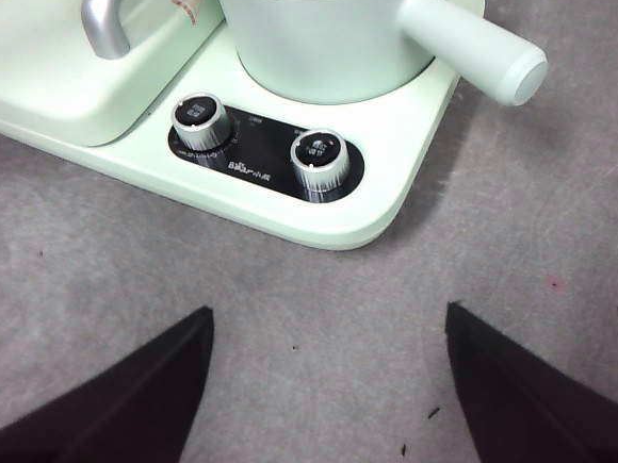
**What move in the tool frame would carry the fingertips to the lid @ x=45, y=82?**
18.3 cm to the left / 3.4 cm up / 21.7 cm forward

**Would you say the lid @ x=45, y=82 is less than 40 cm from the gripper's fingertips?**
yes

